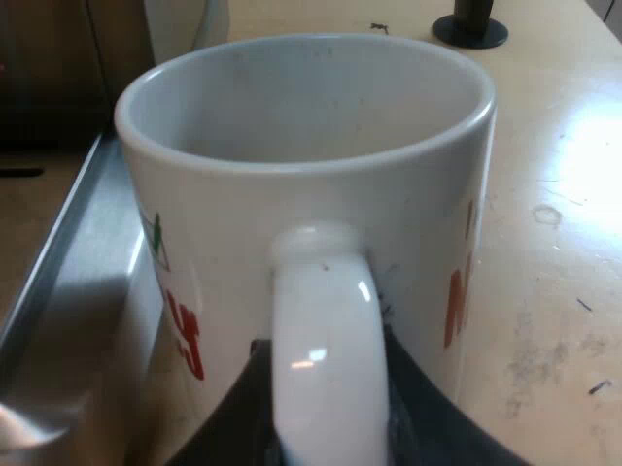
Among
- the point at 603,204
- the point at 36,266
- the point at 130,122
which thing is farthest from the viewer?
the point at 603,204

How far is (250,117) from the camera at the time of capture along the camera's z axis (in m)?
0.164

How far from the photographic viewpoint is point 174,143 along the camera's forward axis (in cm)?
14.6

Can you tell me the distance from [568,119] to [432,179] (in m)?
0.254

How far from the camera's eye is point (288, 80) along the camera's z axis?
6.31 inches

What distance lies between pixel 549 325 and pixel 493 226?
5.7cm

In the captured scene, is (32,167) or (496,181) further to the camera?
(496,181)

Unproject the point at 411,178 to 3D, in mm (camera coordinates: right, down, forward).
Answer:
(17, -12, 112)

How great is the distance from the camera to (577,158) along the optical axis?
30.6cm

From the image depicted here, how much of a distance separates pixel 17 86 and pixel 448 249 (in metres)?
0.167

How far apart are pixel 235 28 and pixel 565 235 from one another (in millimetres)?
265

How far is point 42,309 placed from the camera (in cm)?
15.8

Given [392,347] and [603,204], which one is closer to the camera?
[392,347]

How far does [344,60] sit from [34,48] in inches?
4.50

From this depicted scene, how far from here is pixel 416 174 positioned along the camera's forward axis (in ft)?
0.369

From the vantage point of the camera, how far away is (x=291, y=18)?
425 millimetres

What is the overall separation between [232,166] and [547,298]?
0.173 metres

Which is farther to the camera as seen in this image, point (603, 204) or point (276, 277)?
point (603, 204)

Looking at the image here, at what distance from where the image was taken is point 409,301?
13.2 cm

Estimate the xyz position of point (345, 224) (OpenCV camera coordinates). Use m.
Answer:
(0.005, -0.004, 0.111)

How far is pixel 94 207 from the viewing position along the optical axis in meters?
0.190

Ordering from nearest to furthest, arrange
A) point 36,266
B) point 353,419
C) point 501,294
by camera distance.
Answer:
point 353,419
point 36,266
point 501,294

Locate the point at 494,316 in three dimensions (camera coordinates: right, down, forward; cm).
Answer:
(6.7, 2.8, 23.0)
